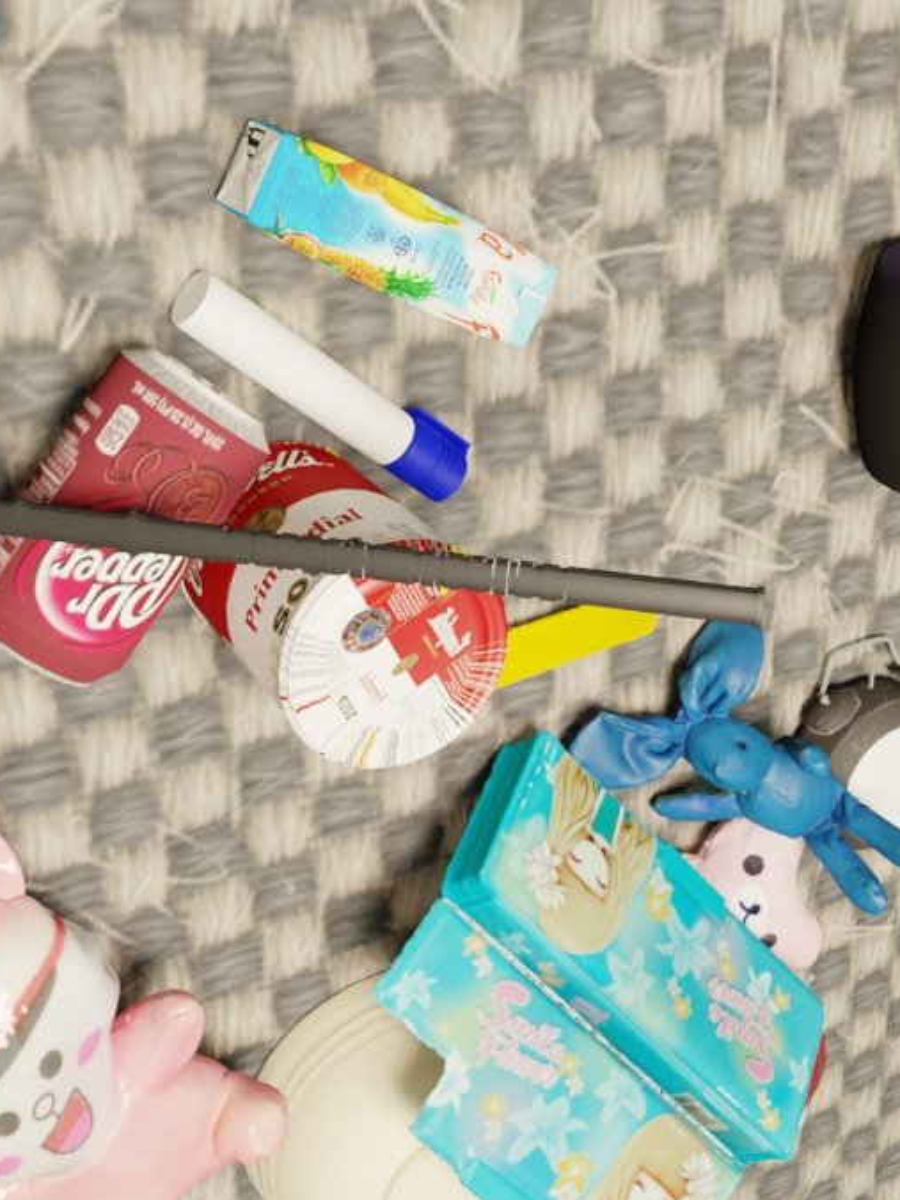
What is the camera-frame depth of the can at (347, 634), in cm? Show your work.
Edges: (238, 501), (470, 727)
True size across the view ≈ 12.1 cm
Apparent size = √((470 − 238)² + (727 − 501)²) = 324 px
Focal length ≈ 1630 px
Distance from the camera = focal length × true size ÷ apparent size = 1630 × 12.1 ÷ 324 = 60.9 cm
